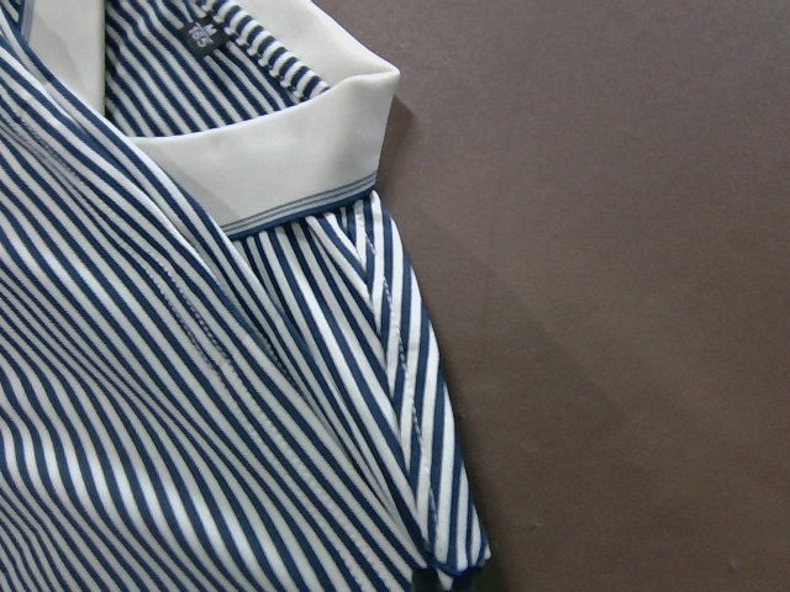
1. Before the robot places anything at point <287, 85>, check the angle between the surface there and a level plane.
8 deg
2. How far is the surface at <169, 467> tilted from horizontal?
20 deg
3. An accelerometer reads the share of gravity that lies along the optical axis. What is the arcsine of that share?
76 deg
